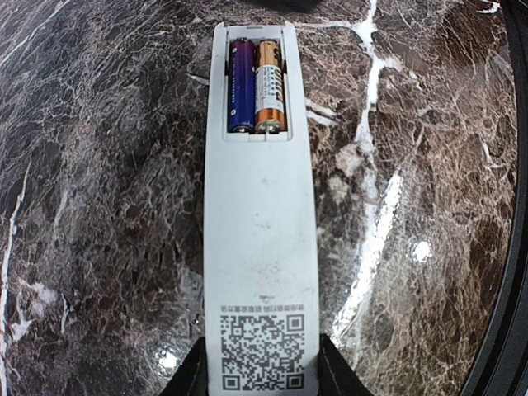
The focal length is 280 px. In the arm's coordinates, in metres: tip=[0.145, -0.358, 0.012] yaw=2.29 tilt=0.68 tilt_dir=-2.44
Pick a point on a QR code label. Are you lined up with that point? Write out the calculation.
QR code label: at (262, 346)
Where the gripper would land if lowered straight down: (263, 348)
Offset right in the image: about -0.001 m
Offset up in the image: about 0.006 m
Image right, in the arm's axes = (cos(yaw), sin(yaw)) = (cos(2.29), sin(2.29)) = (-0.659, 0.752)
Image up, in the arm's axes = (-sin(yaw), cos(yaw)) = (-0.752, -0.659)
Move = offset right * image right + offset up * image up = -0.001 * (-0.659, 0.752) + 0.006 * (-0.752, -0.659) = (-0.004, -0.005) m
Goal = tip + move = (0.145, -0.358) + (-0.004, -0.005) = (0.141, -0.363) m
Distance to move = sqrt((-0.004)^2 + (-0.005)^2) = 0.006 m
Lined up (within 0.02 m)? 0.006 < 0.02, so yes
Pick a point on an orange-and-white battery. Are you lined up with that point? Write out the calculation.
Orange-and-white battery: at (270, 120)
Where the gripper would land if lowered straight down: (263, 348)
Offset right in the image: about 0.003 m
Offset up in the image: about 0.080 m
Image right, in the arm's axes = (cos(yaw), sin(yaw)) = (cos(2.29), sin(2.29)) = (-0.659, 0.752)
Image up, in the arm's axes = (-sin(yaw), cos(yaw)) = (-0.752, -0.659)
Move = offset right * image right + offset up * image up = 0.003 * (-0.659, 0.752) + 0.080 * (-0.752, -0.659) = (-0.062, -0.050) m
Goal = tip + move = (0.145, -0.358) + (-0.062, -0.050) = (0.083, -0.408) m
Distance to move = sqrt((-0.062)^2 + (-0.050)^2) = 0.080 m
Lined up (within 0.02 m)? 0.080 >= 0.02, so no
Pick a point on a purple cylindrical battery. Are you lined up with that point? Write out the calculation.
Purple cylindrical battery: at (241, 115)
Where the gripper would land if lowered straight down: (263, 348)
Offset right in the image: about -0.007 m
Offset up in the image: about 0.082 m
Image right, in the arm's axes = (cos(yaw), sin(yaw)) = (cos(2.29), sin(2.29)) = (-0.659, 0.752)
Image up, in the arm's axes = (-sin(yaw), cos(yaw)) = (-0.752, -0.659)
Move = offset right * image right + offset up * image up = -0.007 * (-0.659, 0.752) + 0.082 * (-0.752, -0.659) = (-0.057, -0.059) m
Goal = tip + move = (0.145, -0.358) + (-0.057, -0.059) = (0.088, -0.417) m
Distance to move = sqrt((-0.057)^2 + (-0.059)^2) = 0.082 m
Lined up (within 0.02 m)? 0.082 >= 0.02, so no
